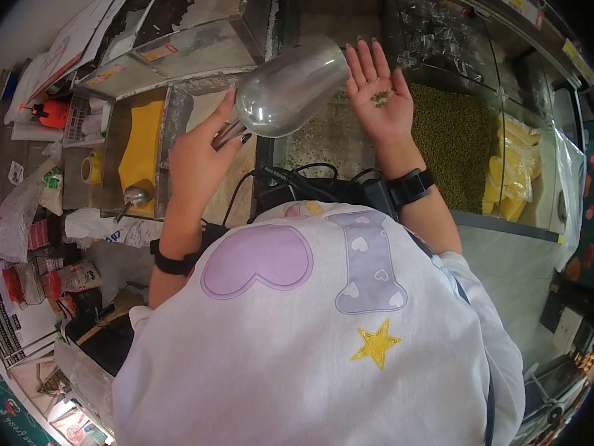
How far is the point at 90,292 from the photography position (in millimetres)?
1469

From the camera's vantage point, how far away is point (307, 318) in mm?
139

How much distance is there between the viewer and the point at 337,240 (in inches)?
6.44

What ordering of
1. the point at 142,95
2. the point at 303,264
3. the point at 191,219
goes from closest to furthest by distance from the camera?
the point at 303,264 < the point at 191,219 < the point at 142,95

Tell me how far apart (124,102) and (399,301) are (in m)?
0.981

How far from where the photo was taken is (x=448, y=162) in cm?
49.1

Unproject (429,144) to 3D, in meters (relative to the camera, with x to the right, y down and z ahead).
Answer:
(0.341, -0.199, 0.486)

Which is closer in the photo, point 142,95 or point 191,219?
point 191,219

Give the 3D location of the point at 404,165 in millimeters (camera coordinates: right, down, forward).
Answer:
(138, -73, 263)

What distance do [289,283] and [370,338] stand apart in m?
0.066

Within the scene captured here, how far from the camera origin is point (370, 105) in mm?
266

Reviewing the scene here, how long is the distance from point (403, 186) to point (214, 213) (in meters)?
0.533

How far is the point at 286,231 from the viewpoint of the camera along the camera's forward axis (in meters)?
0.174

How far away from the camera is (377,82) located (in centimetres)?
25.7

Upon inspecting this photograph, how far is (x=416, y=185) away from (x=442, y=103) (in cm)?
39.6

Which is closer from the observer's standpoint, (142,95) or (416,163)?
(416,163)

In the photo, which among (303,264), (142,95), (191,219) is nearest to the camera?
(303,264)

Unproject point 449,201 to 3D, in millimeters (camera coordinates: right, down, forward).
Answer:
(388, -54, 485)

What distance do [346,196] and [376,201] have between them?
42 mm

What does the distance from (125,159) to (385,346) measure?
90.6 centimetres

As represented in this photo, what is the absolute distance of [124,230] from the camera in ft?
3.867

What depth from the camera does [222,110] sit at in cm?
21.2
